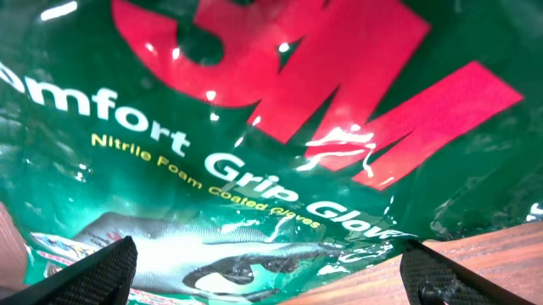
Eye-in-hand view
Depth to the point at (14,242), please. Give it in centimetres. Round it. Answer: Roughly 19 centimetres.
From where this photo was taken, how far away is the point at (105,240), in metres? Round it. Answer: Roughly 0.12 metres.
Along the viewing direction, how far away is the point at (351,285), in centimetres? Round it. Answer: Roughly 15 centimetres.
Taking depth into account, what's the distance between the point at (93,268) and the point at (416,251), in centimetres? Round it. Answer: Roughly 9 centimetres.
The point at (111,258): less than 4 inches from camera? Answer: Yes.
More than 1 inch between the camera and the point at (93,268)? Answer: Yes.
